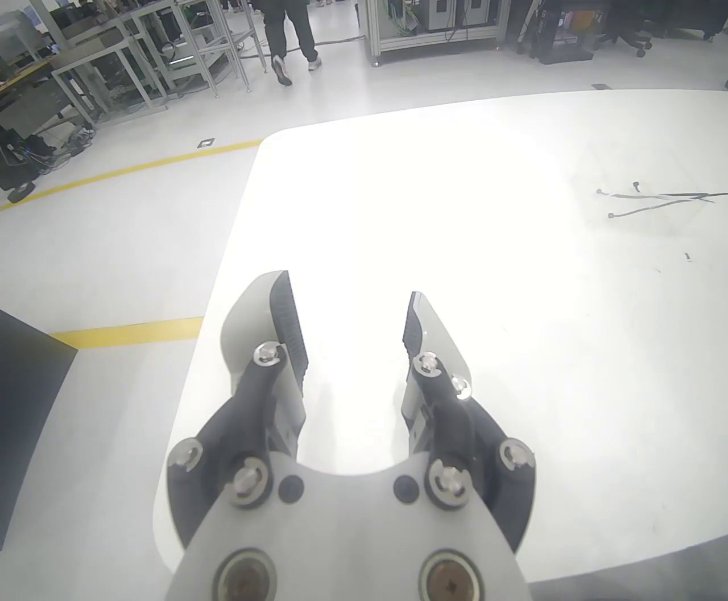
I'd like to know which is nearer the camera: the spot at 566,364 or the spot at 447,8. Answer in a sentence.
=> Between the spot at 566,364 and the spot at 447,8, the one more in the foreground is the spot at 566,364.
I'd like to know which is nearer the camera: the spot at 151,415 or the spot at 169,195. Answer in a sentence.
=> Between the spot at 151,415 and the spot at 169,195, the one more in the foreground is the spot at 151,415.
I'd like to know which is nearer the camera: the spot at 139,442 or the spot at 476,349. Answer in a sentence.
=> Between the spot at 139,442 and the spot at 476,349, the one more in the foreground is the spot at 476,349.
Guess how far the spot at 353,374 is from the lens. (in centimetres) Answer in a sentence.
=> The depth at the spot at 353,374 is 22.2 cm.
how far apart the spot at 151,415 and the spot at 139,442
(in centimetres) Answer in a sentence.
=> In the real scene, the spot at 151,415 and the spot at 139,442 are separated by 9.5 cm, point to point.
